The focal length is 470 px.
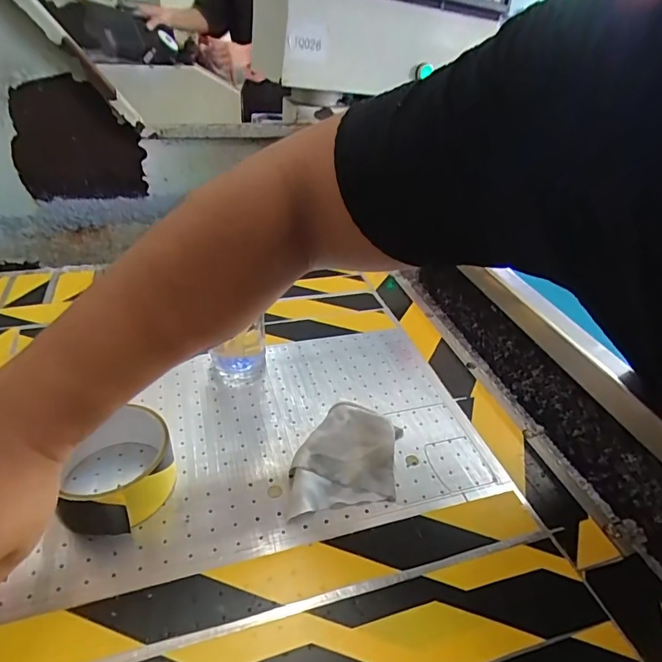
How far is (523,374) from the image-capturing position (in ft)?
1.731

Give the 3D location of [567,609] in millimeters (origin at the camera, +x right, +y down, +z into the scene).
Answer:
(154, 181, 302)

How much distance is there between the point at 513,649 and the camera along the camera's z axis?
0.927ft

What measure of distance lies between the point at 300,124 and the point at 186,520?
680 mm

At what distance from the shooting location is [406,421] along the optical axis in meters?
0.427

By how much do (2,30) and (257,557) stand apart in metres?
0.756

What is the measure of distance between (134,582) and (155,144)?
2.162 feet

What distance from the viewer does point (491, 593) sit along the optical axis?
308mm

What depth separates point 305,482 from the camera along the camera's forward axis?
0.353 meters

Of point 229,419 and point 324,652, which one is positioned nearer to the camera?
point 324,652

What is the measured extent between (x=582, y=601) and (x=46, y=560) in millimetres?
355

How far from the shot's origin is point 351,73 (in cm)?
75.9

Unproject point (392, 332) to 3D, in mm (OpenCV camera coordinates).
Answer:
(71, 2, 534)

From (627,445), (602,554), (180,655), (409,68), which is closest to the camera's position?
(180,655)

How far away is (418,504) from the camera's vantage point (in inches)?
14.14

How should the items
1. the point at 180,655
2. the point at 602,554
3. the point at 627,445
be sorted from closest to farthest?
the point at 180,655 → the point at 602,554 → the point at 627,445

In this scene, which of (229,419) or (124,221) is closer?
(229,419)

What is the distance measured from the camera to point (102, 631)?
277mm

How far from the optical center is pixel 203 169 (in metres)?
0.810

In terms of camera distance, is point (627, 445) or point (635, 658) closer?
point (635, 658)

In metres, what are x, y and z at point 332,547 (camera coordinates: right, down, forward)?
(0.001, 0.152, 0.327)

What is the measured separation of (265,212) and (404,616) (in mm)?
267

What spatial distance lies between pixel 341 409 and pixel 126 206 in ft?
1.978
